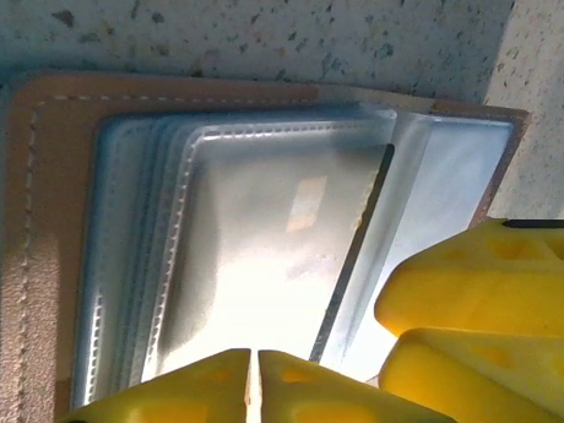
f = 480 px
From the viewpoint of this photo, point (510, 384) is 3 inches away.
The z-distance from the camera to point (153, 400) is 3 inches.
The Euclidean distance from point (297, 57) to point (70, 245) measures 2 inches.
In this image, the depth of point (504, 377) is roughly 3 inches.
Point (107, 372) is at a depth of 3 inches.
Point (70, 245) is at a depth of 3 inches.
